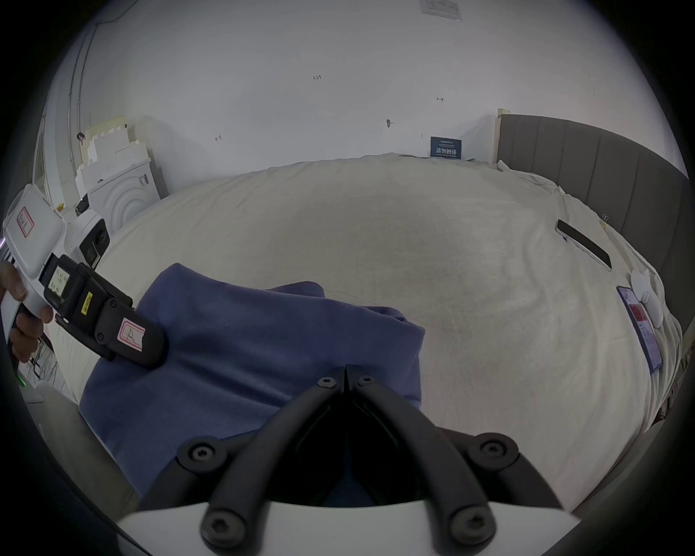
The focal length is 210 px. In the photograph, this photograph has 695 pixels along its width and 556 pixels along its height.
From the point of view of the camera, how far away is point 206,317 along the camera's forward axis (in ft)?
0.48

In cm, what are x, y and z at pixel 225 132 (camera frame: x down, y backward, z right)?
(-85.3, -86.1, -71.7)

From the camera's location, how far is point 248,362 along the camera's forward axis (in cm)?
13.2

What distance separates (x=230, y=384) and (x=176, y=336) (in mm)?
78

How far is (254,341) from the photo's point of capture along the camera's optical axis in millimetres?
137

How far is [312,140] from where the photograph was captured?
910mm

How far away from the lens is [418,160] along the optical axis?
72.7 cm

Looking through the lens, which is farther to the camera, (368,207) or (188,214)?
(188,214)

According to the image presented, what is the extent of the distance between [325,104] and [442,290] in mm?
1085

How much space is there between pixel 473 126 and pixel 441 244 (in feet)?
3.54

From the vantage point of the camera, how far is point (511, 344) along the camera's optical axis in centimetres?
12.7

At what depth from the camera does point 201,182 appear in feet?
3.46

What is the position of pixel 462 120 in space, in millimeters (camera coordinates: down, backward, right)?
(-823, -750, 593)

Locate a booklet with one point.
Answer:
(639,328)

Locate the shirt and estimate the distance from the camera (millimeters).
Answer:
[262, 338], 137 millimeters

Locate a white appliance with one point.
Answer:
(120, 196)

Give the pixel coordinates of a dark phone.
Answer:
[582,245]

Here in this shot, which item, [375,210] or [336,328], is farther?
[375,210]

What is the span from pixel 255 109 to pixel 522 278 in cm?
129.7

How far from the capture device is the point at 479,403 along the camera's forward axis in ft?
0.34

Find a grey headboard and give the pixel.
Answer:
(601, 172)

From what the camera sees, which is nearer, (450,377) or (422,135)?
(450,377)
